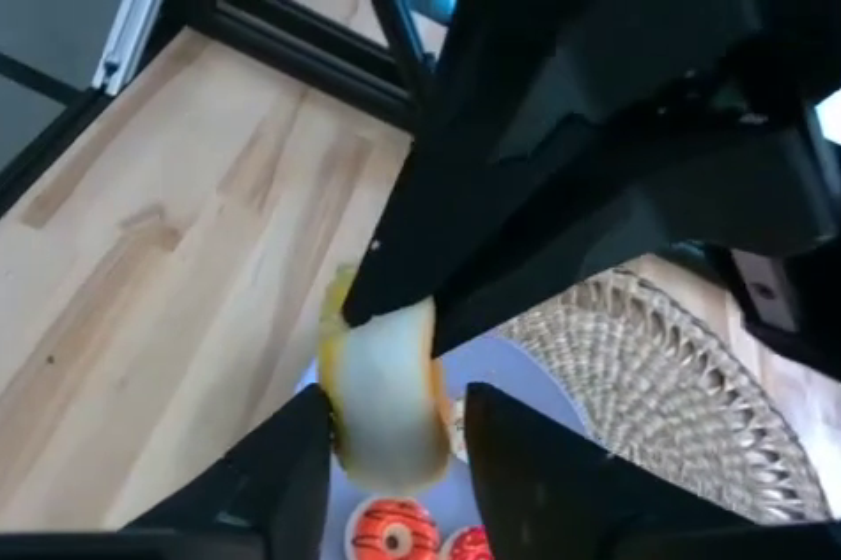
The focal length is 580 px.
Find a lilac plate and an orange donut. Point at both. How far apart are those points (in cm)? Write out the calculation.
Lilac plate: at (489, 360), depth ≈ 37.6 cm
Orange donut: at (390, 539), depth ≈ 29.5 cm
Offset in the image plane ≈ 11.1 cm
Depth offset = 37.6 − 29.5 = 8.1 cm
Straight-line distance = √(offset in the image plane² + depth offset²) = √(11.1² + 8.1²) = 13.7 cm
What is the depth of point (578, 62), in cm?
8.8
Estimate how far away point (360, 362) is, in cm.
9.9
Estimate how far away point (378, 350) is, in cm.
9.9
